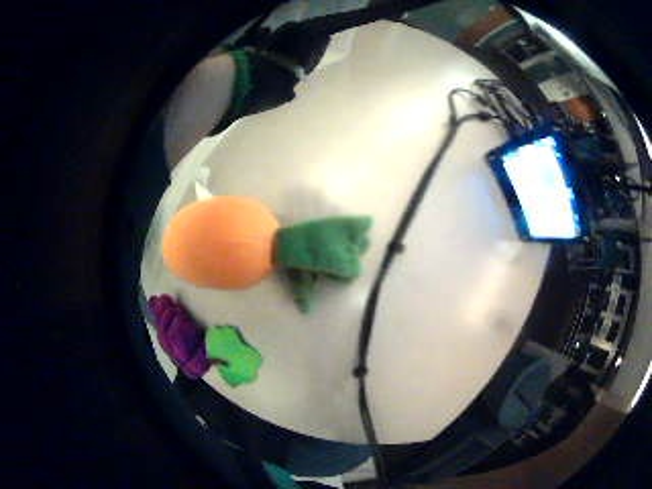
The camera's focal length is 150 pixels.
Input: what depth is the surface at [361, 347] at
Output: I'd estimate 4.6 inches.
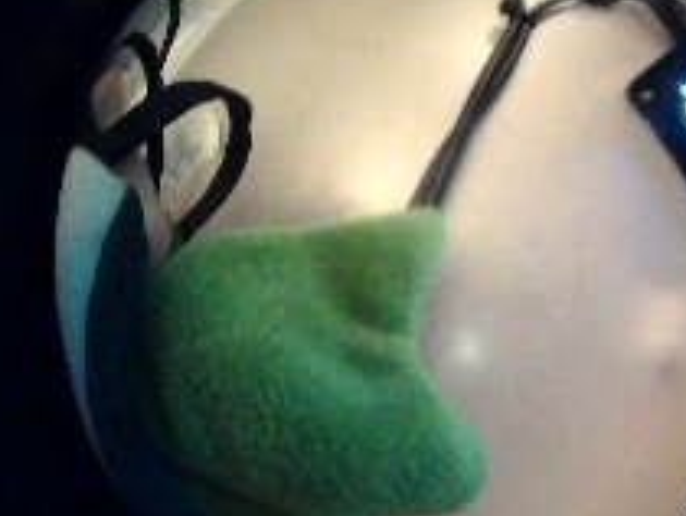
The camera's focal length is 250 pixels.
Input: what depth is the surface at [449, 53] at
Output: I'd estimate 2.7 inches.
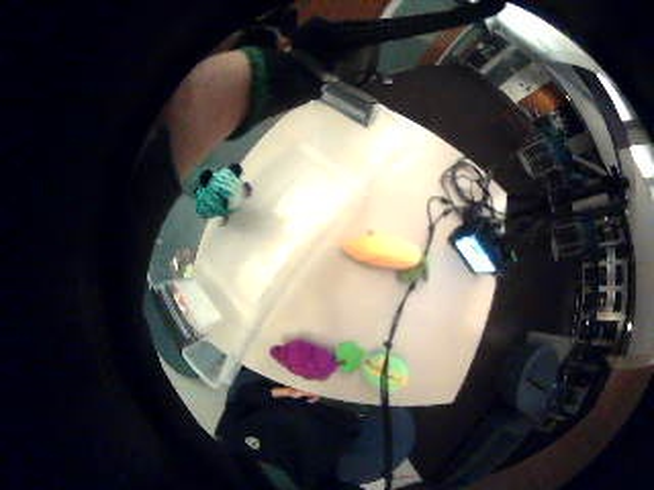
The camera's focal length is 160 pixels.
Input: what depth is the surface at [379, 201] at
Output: I'd estimate 13.7 inches.
